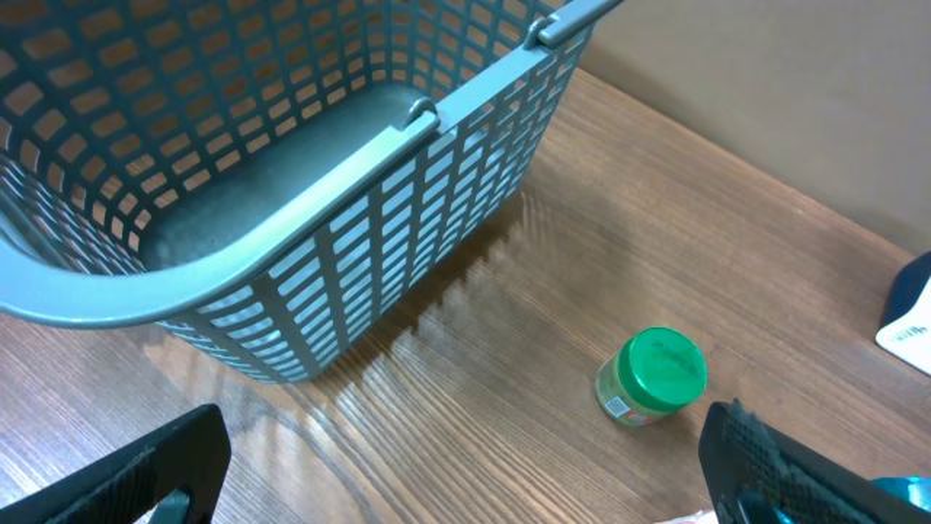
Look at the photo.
Input: How distant is the jar from the gripper fingertips (inches)?
Output: 12.5 inches
